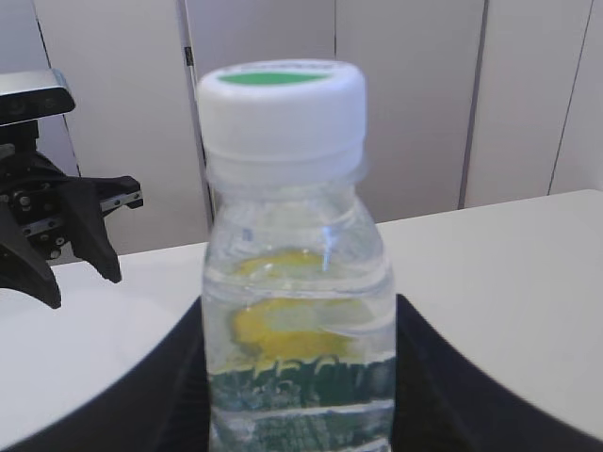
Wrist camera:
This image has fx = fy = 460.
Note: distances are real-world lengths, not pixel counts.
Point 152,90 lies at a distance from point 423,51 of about 74.2 cm.
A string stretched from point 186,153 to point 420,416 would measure 126.6 cm.
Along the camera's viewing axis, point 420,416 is 7.9 cm out.
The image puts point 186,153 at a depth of 128.3 cm.
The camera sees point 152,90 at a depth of 119.1 cm.
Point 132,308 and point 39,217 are 42.3 cm apart.
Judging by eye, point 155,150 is 125.9 cm from the camera.
